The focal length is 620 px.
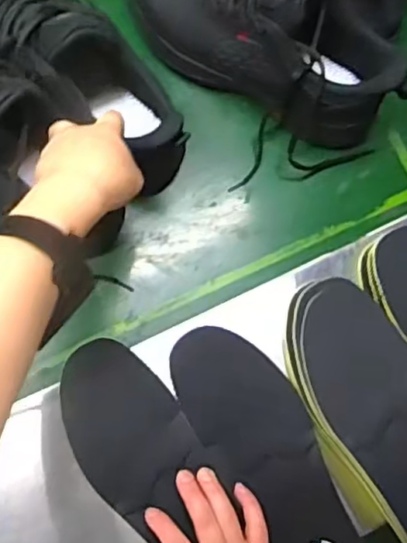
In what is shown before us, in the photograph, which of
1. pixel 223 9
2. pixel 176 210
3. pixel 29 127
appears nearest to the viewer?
pixel 29 127

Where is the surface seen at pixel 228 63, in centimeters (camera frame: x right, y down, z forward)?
(2.2, -19.1, 57.3)

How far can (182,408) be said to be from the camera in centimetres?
52.6

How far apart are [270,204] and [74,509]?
1.228ft

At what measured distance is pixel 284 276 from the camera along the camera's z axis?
58.5 centimetres

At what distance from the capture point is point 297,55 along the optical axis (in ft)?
1.734

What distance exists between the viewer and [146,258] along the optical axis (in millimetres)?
591

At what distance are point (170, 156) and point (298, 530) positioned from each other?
1.157ft

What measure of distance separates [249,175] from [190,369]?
20.2cm

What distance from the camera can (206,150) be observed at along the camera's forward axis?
0.622 metres

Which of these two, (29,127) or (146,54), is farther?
(146,54)

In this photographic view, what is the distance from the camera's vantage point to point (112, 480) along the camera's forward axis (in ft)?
1.642

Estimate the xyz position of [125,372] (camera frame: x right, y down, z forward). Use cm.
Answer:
(-6.7, 8.7, 52.6)

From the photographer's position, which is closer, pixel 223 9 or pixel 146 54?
pixel 223 9

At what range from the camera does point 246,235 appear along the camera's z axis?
1.954 ft

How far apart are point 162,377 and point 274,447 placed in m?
0.113

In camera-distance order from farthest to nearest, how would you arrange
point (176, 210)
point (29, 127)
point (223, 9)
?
point (176, 210), point (223, 9), point (29, 127)

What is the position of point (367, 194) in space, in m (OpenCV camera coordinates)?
(0.164, -0.078, 0.632)

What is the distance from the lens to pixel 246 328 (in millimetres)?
565

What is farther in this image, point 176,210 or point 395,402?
point 176,210

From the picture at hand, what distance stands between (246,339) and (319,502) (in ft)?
0.497

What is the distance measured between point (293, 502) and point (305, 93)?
0.353 metres

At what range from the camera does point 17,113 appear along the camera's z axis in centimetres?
49.0
